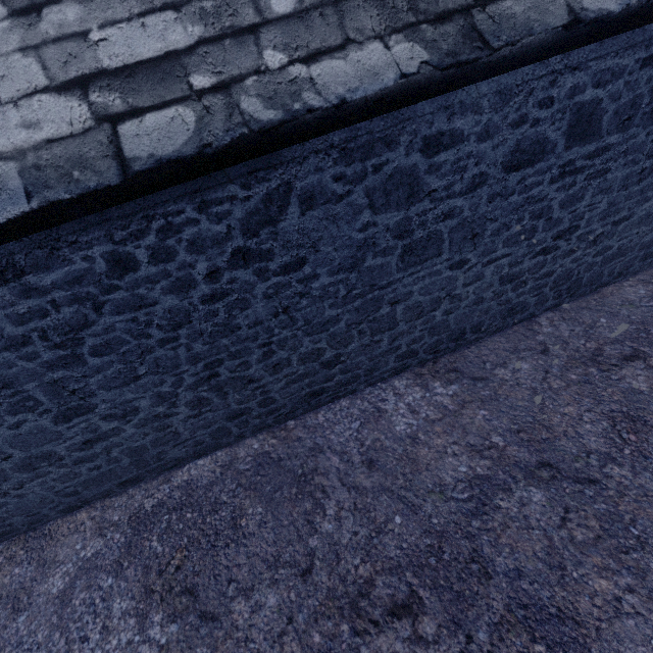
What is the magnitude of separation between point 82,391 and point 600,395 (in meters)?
4.78

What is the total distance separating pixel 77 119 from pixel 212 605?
3591 millimetres

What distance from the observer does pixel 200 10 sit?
2041 mm

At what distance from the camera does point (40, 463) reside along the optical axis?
10.1 ft

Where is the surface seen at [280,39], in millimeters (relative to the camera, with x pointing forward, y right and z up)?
(2033, -289, 1789)

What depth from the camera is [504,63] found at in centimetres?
215

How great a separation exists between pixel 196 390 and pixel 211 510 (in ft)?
4.02

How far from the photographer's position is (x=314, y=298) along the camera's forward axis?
2955 mm

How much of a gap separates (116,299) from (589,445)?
4105 mm

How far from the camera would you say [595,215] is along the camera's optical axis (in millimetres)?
3439

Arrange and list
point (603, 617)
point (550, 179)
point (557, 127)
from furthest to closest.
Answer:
point (550, 179)
point (557, 127)
point (603, 617)

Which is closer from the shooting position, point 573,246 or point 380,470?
point 380,470

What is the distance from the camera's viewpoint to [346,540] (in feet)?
9.13

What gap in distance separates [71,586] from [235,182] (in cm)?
389

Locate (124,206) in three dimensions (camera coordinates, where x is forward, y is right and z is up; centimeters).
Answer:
(213, -132, 78)

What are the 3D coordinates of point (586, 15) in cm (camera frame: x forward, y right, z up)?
(212, 169, 202)

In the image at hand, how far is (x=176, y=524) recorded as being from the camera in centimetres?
322

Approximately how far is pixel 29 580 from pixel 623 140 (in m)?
6.98

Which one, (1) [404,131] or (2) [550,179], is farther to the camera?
(2) [550,179]

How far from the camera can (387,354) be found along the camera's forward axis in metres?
3.69

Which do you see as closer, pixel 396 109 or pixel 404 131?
pixel 396 109

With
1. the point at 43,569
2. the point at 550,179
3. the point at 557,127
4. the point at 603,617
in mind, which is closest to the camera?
the point at 603,617

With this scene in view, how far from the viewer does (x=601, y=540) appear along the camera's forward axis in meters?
2.40
